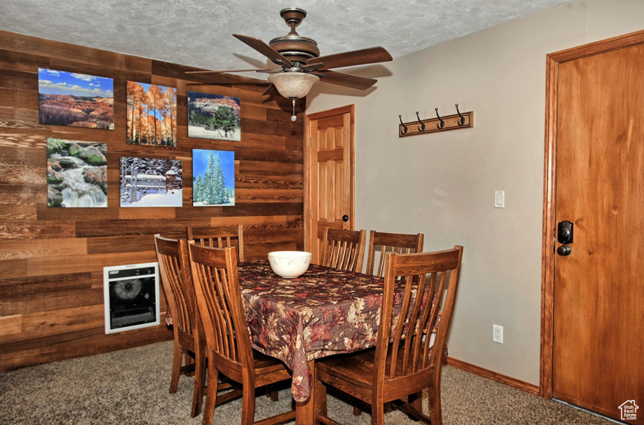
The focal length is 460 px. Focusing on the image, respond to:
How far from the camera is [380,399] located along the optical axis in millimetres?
1927

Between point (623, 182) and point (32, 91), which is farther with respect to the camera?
point (32, 91)

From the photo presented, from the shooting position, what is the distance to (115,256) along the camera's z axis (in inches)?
148

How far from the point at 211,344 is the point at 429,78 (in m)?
2.59

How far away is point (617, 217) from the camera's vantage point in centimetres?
258

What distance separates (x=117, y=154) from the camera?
12.3ft

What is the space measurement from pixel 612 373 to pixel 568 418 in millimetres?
360

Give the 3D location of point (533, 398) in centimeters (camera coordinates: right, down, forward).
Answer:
(133, 117, 287)

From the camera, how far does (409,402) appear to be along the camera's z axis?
254cm

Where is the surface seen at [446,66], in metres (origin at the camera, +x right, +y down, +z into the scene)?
(0.95, -1.12, 3.51)

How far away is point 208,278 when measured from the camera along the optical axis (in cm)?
216

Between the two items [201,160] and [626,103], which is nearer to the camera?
[626,103]

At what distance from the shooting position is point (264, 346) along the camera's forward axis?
214cm

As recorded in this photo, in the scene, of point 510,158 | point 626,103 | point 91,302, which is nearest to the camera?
point 626,103

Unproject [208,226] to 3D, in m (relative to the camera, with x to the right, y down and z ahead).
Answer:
(-1.06, 0.13, 4.29)

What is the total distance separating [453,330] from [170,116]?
2.96 meters

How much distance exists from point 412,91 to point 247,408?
8.99ft

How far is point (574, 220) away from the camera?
2.78 m

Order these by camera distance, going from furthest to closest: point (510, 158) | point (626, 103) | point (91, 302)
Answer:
point (91, 302) → point (510, 158) → point (626, 103)

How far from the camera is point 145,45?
3564 mm

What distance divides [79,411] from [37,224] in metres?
1.48

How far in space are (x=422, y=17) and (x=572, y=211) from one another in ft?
5.11

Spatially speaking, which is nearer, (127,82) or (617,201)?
(617,201)
